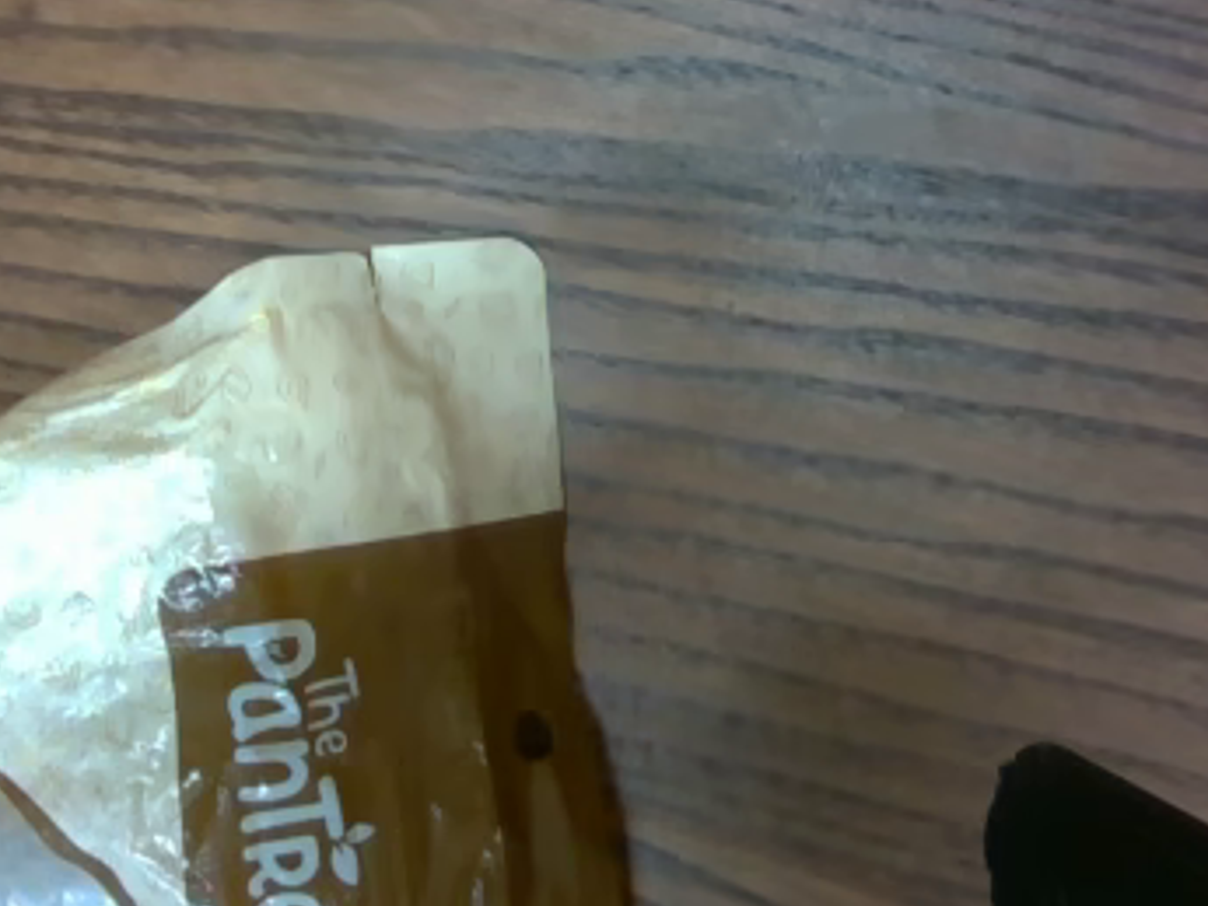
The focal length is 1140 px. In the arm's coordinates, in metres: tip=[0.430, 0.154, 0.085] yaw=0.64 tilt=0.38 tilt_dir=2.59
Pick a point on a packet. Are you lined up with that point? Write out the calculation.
Packet: pixel (155, 617)
Where the gripper would land: (525, 569)
Error right in the picture ≈ -0.050 m
Error up in the picture ≈ -0.003 m
Picture right, in the arm's axes = (cos(yaw), sin(yaw)) = (cos(0.64), sin(0.64)) = (0.802, 0.597)
Picture up, in the arm's axes = (-sin(yaw), cos(yaw)) = (-0.597, 0.802)
Move = error right × picture right + error up × picture up = -0.050 × (0.802, 0.597) + (-0.003) × (-0.597, 0.802) = (-0.038, -0.032) m
New position = tip + move = (0.430, 0.154) + (-0.038, -0.032) = (0.392, 0.122) m
Distance to move = √((-0.038)² + (-0.032)²) = 0.050 m
Lined up (within 0.02 m)? 0.050 ≥ 0.02, so no
